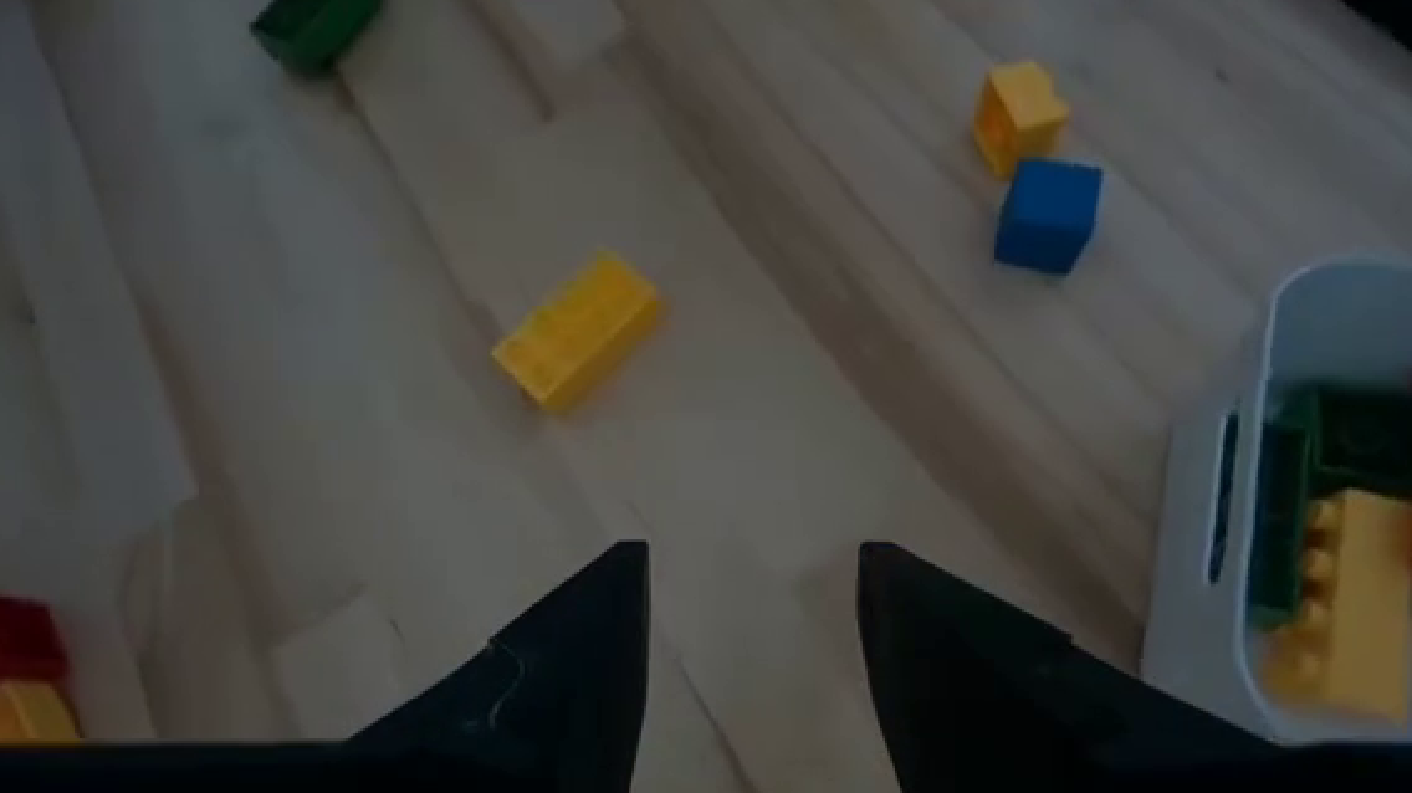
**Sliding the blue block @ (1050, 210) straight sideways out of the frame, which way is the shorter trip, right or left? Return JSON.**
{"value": "right"}

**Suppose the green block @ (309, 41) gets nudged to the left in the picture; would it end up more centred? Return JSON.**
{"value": "no"}

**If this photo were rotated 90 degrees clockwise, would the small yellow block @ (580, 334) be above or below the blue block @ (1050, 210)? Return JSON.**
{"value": "above"}

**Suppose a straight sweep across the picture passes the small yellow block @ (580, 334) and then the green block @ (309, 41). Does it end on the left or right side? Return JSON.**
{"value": "left"}

